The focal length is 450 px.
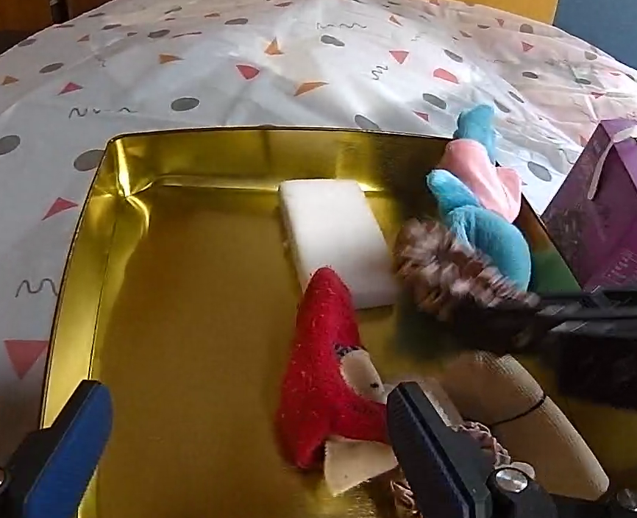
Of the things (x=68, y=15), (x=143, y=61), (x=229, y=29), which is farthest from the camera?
(x=68, y=15)

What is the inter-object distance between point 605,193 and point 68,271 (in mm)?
314

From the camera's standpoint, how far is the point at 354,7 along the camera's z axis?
58.6cm

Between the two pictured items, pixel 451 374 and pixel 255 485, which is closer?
pixel 255 485

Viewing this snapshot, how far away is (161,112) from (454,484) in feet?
1.326

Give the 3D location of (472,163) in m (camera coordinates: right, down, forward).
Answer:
(0.099, -0.060, 0.272)

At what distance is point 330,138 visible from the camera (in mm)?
312

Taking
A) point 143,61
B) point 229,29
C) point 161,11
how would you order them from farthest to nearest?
1. point 161,11
2. point 229,29
3. point 143,61

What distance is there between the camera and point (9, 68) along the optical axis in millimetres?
458

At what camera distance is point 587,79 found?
67.7 cm

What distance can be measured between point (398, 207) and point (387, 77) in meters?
0.232

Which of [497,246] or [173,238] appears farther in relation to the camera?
[173,238]

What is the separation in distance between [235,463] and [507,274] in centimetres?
16.8

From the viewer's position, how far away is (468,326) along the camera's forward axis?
0.175m

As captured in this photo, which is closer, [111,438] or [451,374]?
[111,438]

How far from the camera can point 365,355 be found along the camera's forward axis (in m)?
0.212

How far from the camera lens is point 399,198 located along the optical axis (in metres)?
0.347

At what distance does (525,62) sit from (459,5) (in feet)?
0.717

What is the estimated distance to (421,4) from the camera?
824mm

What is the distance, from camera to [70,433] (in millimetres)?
81

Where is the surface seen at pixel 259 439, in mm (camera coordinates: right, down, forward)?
(-26, 87, 203)

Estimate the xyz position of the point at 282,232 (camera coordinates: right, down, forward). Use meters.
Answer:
(-0.024, -0.017, 0.303)

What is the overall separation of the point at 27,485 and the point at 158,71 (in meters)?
0.463
